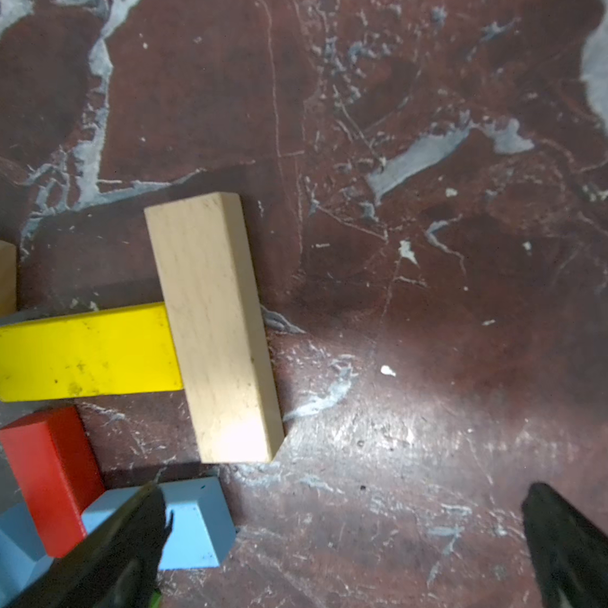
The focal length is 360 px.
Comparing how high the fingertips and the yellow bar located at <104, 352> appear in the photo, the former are lower.
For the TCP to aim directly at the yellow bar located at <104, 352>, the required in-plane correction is 9.2cm to the left and 0.7cm up.
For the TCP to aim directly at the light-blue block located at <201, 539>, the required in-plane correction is 5.7cm to the left and 5.8cm down.
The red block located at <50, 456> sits 13.9cm from the gripper's fingertips.
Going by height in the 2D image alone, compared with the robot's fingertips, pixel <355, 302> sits higher.
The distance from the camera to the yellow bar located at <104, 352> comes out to 13.9cm.
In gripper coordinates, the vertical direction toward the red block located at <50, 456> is down.
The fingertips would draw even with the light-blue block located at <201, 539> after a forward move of 2.6cm.
